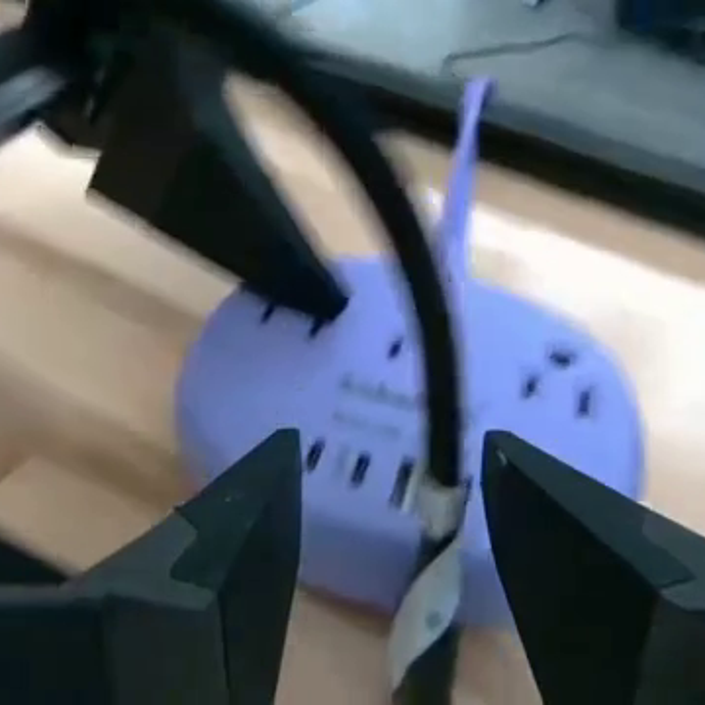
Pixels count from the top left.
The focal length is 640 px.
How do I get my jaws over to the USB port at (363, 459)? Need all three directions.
left 5 mm, down 13 mm, forward 21 mm
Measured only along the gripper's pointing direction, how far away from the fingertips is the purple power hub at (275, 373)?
approximately 41 mm
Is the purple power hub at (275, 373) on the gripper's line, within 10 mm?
no
